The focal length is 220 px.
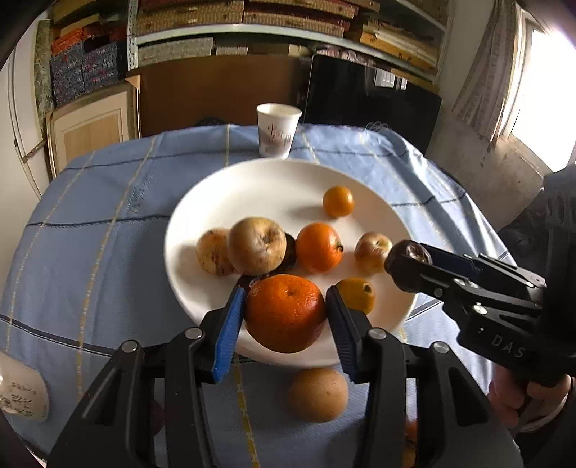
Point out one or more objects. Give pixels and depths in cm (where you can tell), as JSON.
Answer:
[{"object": "tan round fruit", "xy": [318, 394], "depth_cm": 11.6}, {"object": "paper cup", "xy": [278, 130], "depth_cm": 31.6}, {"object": "worktop", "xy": [90, 223]}, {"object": "yellow fruit", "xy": [356, 294], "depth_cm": 15.9}, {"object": "small orange", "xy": [338, 201], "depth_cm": 24.7}, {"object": "white plate", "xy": [216, 187], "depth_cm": 24.7}]

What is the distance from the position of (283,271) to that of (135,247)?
0.546 feet

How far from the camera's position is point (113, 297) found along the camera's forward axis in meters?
0.164

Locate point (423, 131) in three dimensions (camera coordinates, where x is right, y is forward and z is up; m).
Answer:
(0.943, 1.168, 0.722)

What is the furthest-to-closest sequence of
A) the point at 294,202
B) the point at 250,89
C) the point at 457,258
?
1. the point at 250,89
2. the point at 294,202
3. the point at 457,258

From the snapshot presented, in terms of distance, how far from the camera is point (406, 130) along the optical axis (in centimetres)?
115.8

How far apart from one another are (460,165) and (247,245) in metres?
1.633

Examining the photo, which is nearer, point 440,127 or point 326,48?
point 326,48

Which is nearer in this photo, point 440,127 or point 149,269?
point 149,269

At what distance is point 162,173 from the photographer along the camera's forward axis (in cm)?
30.2

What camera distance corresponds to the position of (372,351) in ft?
0.229

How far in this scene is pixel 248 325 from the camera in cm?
11.0

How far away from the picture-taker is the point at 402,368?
55 mm

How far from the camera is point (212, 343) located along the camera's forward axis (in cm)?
7.4

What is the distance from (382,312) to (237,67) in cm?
115.7

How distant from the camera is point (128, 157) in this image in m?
0.329

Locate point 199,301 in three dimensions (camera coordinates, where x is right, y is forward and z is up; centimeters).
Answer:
(-6.5, 15.7, -4.9)
